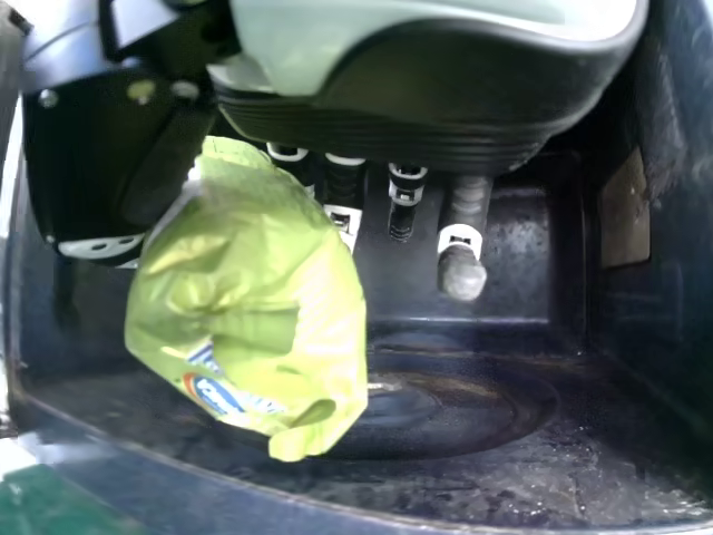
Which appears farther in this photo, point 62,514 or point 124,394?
point 124,394

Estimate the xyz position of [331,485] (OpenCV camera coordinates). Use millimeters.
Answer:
(-18, 71, 121)

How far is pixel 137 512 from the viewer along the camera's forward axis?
0.131 metres

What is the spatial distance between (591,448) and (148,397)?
0.206 m

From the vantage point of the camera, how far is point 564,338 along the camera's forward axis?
0.358m

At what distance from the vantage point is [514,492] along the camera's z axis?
0.372ft

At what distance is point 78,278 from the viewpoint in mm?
211

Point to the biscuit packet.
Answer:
(250, 307)

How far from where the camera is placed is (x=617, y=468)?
118 mm

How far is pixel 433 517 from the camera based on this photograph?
102 mm

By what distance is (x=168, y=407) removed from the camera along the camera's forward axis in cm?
17.9

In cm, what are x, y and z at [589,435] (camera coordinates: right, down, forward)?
(8.3, 7.1, 15.1)

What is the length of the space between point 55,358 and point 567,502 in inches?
10.10

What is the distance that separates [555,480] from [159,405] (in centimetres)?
17.6

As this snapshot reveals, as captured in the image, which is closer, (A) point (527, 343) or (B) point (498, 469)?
(B) point (498, 469)

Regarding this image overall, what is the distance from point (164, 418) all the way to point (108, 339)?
0.329 ft

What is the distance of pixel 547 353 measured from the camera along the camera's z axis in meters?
0.344
